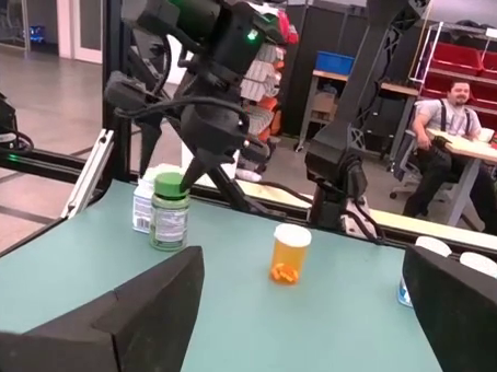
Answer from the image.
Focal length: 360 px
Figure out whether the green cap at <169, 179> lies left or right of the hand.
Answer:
Left, no doubt.
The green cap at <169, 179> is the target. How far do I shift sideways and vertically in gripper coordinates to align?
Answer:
Go 0.135 meters to the left and 0.077 meters down.
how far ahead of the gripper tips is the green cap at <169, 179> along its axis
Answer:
About 0.325 meters.
